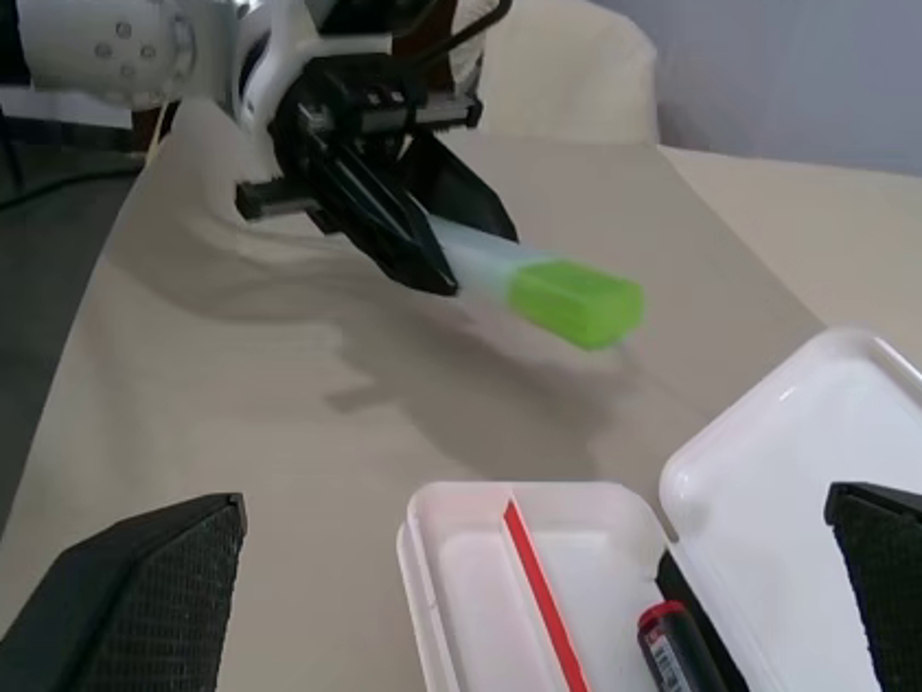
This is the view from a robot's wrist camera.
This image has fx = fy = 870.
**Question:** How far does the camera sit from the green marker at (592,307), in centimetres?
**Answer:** 25.7 centimetres

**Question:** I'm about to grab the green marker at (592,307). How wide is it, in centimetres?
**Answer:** 2.1 centimetres

